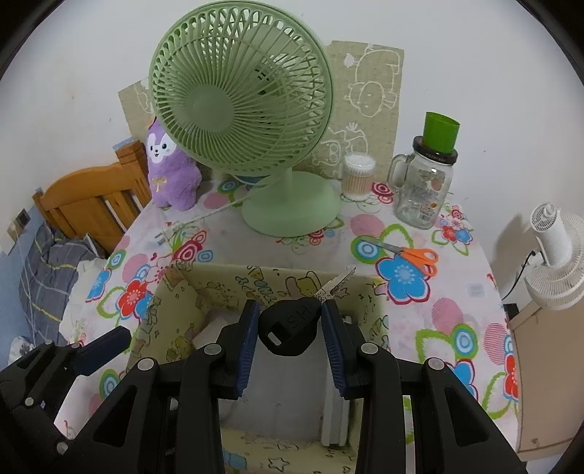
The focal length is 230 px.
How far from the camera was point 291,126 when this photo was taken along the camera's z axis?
7.27 inches

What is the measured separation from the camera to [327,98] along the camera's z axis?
0.541 feet

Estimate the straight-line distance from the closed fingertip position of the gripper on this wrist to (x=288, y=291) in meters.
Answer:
0.066

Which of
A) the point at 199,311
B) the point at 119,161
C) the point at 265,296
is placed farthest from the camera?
the point at 119,161

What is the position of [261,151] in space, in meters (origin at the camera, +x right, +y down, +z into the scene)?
(-0.029, -0.100, 0.211)

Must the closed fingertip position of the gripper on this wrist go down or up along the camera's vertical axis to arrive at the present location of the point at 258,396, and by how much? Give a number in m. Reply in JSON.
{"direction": "down", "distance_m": 0.112}

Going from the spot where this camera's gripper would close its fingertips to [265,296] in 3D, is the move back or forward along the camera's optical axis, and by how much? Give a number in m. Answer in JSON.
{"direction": "forward", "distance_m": 0.077}

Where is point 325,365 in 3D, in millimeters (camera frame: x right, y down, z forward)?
(36, 120, 209)

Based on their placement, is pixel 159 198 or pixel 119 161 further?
pixel 119 161

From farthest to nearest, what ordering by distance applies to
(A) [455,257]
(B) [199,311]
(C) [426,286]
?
(A) [455,257]
(C) [426,286]
(B) [199,311]

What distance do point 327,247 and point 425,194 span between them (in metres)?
0.172

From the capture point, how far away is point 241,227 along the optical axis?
369mm

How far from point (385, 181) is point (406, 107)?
17.0 centimetres

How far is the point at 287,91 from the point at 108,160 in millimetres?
613

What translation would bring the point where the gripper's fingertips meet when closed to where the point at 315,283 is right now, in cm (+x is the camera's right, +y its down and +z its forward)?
(1.9, -0.9, 5.4)

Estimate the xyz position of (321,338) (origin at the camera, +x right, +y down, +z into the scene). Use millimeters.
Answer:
(33, 96, 228)

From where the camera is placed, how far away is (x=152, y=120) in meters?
0.337

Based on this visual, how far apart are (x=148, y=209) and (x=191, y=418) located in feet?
1.715

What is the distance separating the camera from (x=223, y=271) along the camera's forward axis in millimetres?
190

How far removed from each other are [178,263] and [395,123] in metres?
0.419

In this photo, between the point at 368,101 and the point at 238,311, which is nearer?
the point at 238,311

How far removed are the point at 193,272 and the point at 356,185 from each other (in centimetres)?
30.0

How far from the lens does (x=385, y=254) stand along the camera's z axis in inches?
12.09

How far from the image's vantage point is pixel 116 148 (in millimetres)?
424

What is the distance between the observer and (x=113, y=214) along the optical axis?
2.063ft

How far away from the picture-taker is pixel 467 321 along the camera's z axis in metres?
0.219

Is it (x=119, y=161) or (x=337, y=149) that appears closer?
(x=337, y=149)
